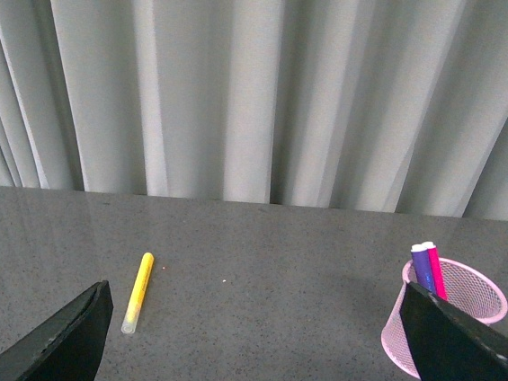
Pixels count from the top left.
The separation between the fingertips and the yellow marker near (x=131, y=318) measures 13.4 in.
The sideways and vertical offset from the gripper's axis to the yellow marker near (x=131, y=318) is 4.3 in to the left and 9.2 in down.
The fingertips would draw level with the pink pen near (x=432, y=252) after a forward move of 7.7 in.
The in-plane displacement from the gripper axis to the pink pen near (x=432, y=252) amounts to 7.5 in to the right and 4.8 in down.
